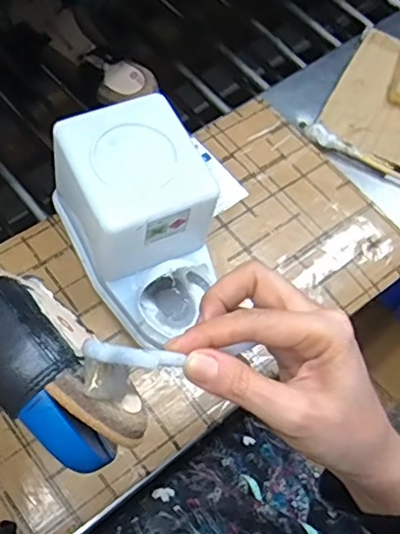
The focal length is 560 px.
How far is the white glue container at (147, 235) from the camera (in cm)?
45.0
